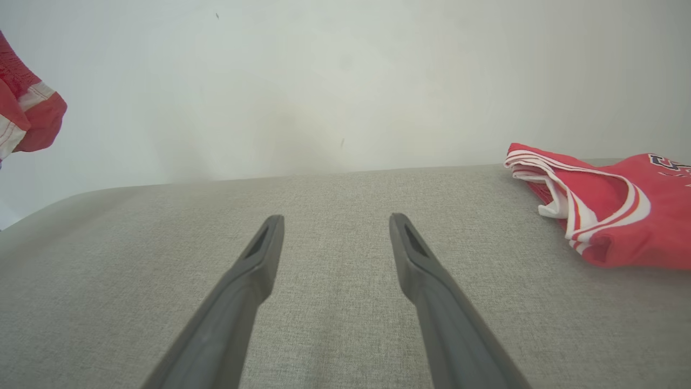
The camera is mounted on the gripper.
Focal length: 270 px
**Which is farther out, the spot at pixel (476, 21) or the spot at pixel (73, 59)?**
spot at pixel (73, 59)

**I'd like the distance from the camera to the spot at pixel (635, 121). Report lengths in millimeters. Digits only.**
421

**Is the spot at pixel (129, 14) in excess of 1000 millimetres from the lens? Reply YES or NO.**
NO

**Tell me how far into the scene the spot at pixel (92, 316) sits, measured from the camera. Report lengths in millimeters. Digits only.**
206

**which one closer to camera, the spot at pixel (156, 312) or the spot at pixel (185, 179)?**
spot at pixel (156, 312)

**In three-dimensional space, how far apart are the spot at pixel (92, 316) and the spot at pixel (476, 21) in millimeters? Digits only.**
584

